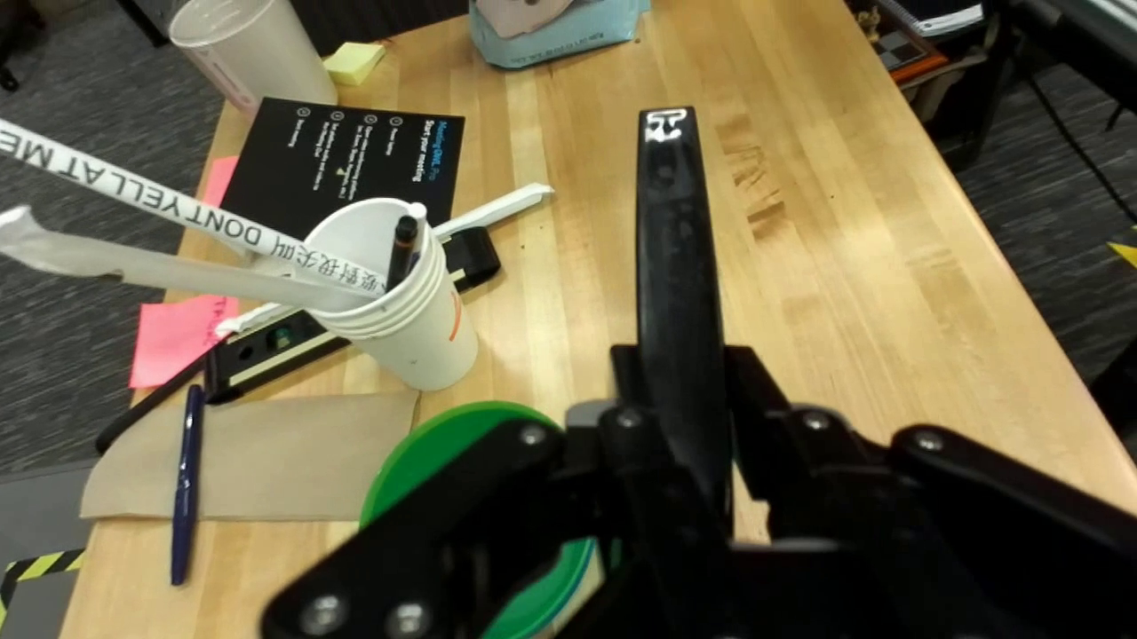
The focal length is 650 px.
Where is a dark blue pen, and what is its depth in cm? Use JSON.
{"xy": [195, 398], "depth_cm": 45.7}
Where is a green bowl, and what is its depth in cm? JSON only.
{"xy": [436, 442], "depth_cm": 35.4}
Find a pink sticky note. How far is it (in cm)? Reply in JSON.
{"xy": [175, 325], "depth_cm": 50.8}
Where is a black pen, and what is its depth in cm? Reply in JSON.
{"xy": [409, 224], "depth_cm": 29.0}
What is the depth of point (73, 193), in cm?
263.2
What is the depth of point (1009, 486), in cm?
10.6
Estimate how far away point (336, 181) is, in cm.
51.4
